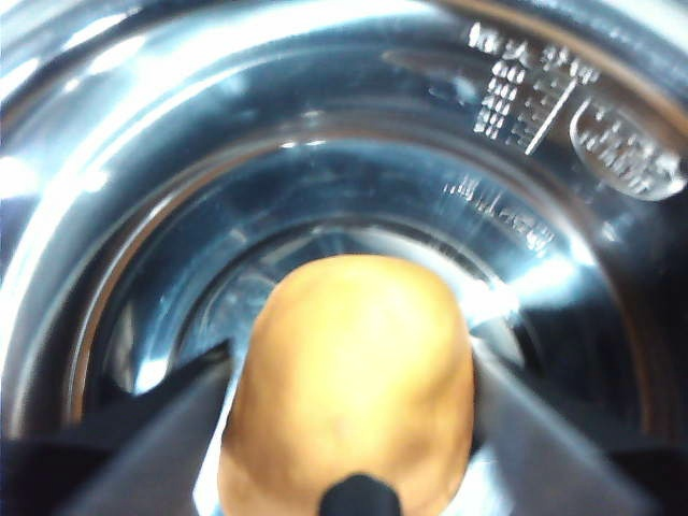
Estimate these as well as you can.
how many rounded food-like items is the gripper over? just one
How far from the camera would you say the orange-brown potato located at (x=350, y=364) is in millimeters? Estimated at 90 millimeters.
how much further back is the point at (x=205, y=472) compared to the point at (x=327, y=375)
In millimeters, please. It's 53 millimeters farther away.
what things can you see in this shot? a rounded orange-brown item, a shiny metal pot, dark gripper parts
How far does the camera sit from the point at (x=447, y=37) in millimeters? It's about 110 millimeters away.
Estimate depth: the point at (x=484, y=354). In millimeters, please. Maybe 122 millimeters.
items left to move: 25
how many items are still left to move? 25 items
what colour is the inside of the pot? it's a shiny silver.
